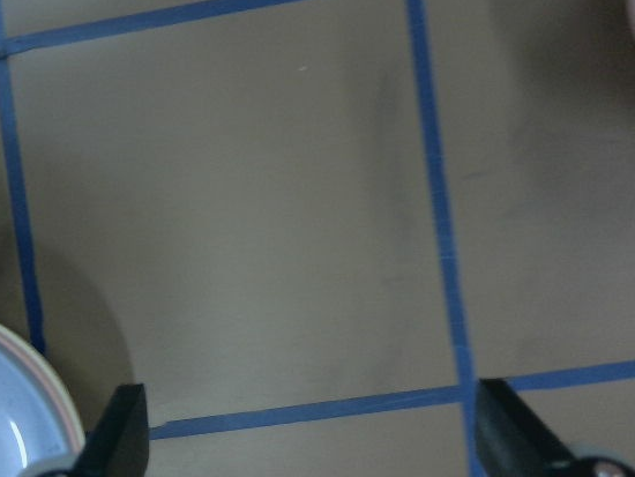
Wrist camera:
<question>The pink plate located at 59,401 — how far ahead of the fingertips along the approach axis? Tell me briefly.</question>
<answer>The pink plate located at 59,401 is 5.0 in ahead.</answer>
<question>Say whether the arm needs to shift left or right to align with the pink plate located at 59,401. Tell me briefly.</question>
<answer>left</answer>
